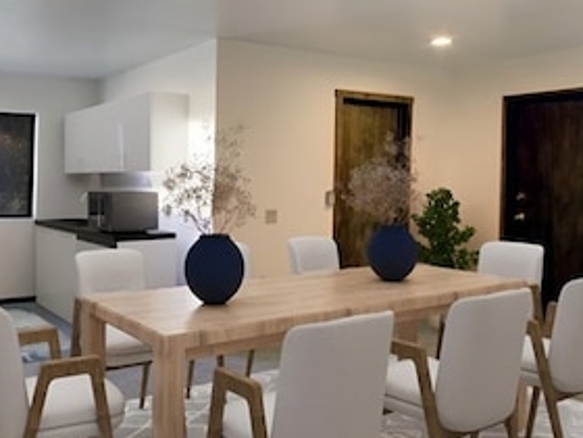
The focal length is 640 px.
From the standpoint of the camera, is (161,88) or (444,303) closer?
(444,303)

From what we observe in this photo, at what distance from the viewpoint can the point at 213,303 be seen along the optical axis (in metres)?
2.63

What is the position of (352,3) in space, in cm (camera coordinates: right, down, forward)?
(37, -134, 393)

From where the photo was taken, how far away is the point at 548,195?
567 cm

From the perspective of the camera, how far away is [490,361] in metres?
2.35

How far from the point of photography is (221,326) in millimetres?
2270

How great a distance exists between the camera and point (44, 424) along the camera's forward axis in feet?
6.97

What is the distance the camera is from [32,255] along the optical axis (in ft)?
21.3

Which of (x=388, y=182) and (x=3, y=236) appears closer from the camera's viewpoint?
(x=388, y=182)

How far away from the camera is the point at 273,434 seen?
1.89m

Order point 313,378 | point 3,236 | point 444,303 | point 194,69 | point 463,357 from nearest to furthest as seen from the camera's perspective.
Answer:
point 313,378, point 463,357, point 444,303, point 194,69, point 3,236

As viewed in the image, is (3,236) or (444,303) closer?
(444,303)

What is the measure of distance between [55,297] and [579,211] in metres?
4.60

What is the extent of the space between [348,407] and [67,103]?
224 inches

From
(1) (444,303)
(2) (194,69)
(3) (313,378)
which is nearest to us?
(3) (313,378)

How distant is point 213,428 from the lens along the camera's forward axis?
83.2 inches

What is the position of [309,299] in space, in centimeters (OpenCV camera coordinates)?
(7, 34, 281)

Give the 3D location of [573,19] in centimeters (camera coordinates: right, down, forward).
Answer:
(188, -135, 442)

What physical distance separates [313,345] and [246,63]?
141 inches

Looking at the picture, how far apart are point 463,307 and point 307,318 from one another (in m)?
0.58

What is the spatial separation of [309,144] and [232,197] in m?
2.65

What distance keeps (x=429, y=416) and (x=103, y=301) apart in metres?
1.36

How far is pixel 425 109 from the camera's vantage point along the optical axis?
622 cm
